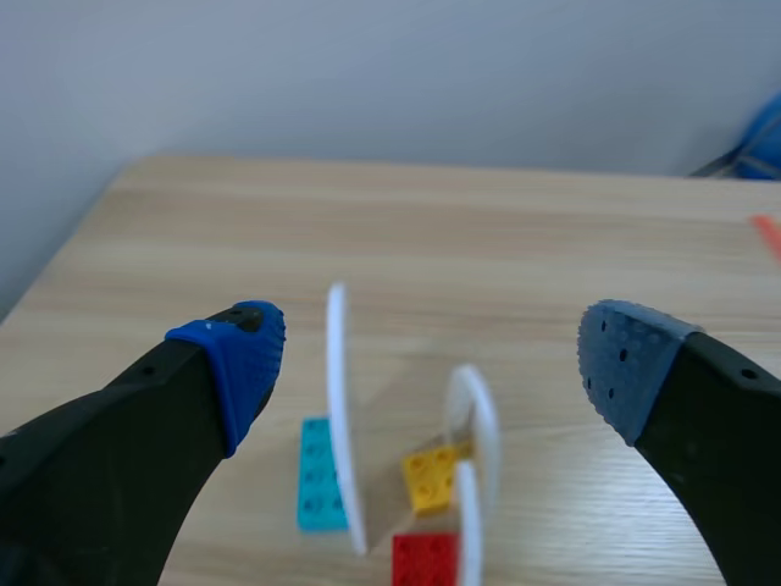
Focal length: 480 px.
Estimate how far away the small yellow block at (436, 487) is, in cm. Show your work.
Real size ≈ 3.4 cm
Edge pixels: (427, 450), (442, 511)
Size in the image = √((442 − 427)² + (511 − 450)²) = 63 px
Distance = focal length × real size / size in the image = 480 × 3.4 / 63 = 25.9 cm
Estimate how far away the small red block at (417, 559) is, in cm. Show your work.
Real size ≈ 3.2 cm
Edge pixels: (393, 559), (455, 559)
Size in the image = 455 − 393 = 62 px
Distance = focal length × real size / size in the image = 480 × 3.2 / 62 = 24.8 cm
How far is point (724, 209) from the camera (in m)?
0.467
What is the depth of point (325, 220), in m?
0.442
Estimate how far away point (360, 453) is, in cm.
29.8
